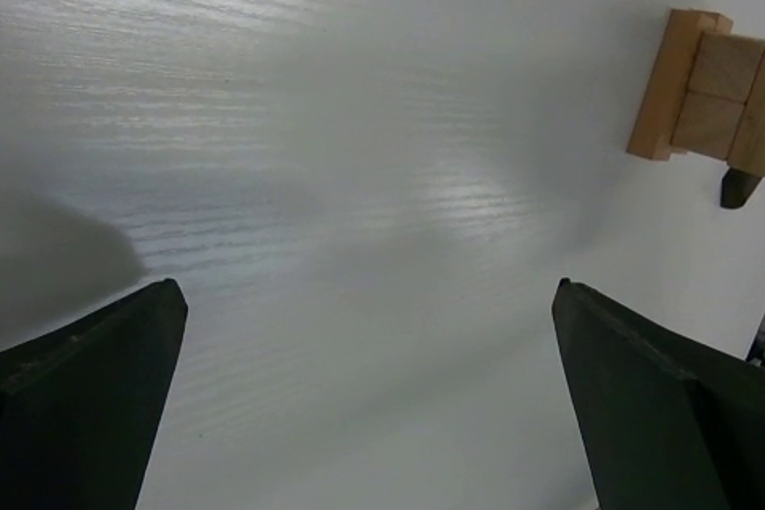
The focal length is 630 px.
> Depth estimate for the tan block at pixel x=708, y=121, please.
Approximately 31.5 cm
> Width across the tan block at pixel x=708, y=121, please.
Approximately 2.8 cm
